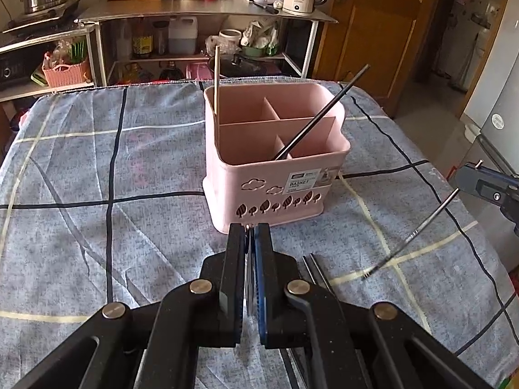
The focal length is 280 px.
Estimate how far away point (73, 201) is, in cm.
31.5
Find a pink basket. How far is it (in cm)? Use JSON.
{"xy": [248, 188], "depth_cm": 28.1}
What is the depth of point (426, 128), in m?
2.043
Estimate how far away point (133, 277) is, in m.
0.259
